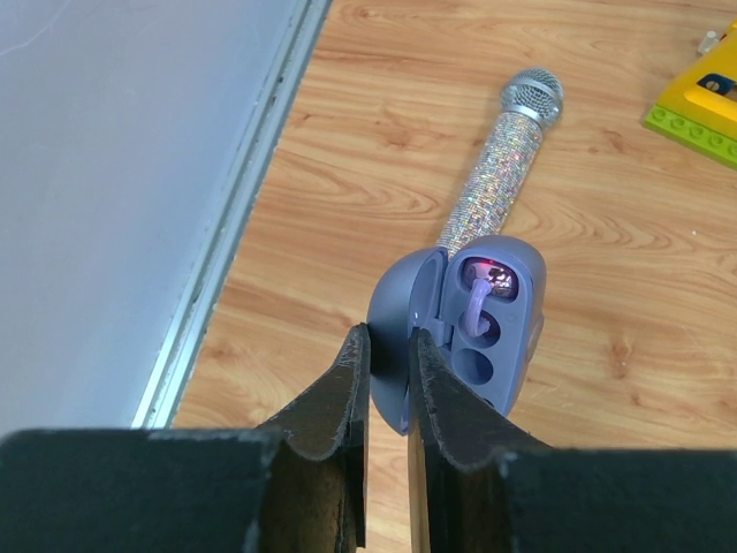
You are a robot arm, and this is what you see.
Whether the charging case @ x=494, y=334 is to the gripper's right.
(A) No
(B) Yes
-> B
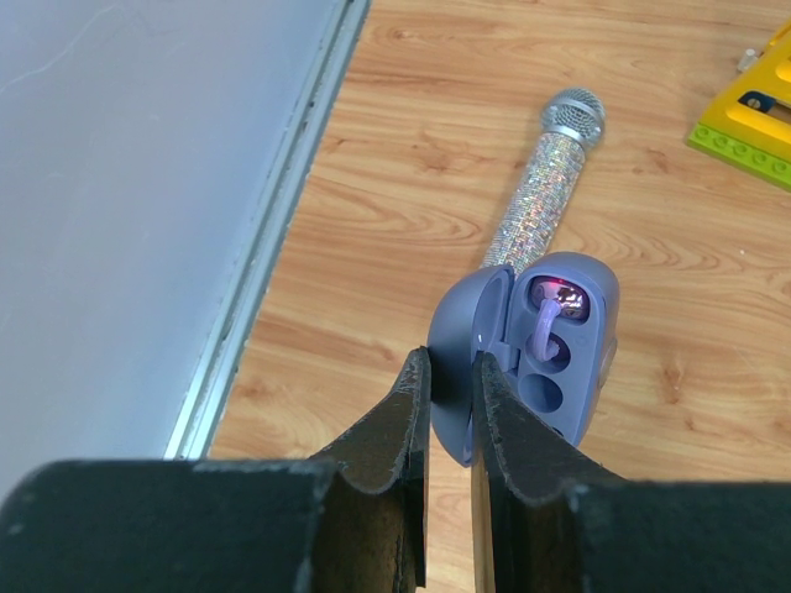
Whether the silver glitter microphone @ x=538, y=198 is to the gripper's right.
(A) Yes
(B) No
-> A
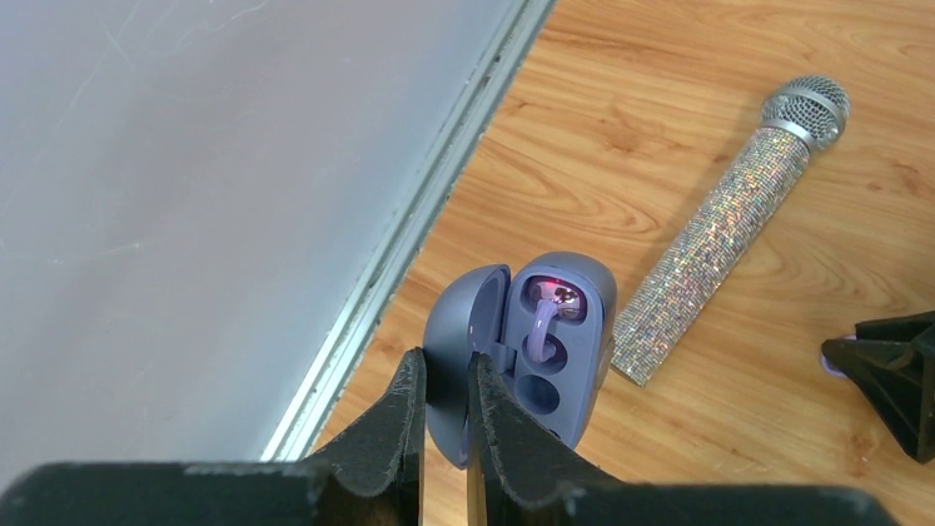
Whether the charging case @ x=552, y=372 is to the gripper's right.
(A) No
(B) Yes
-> B
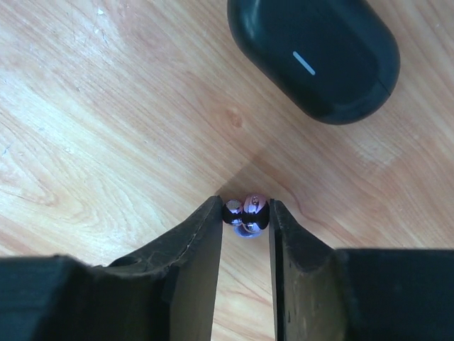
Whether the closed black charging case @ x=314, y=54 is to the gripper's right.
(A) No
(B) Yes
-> B
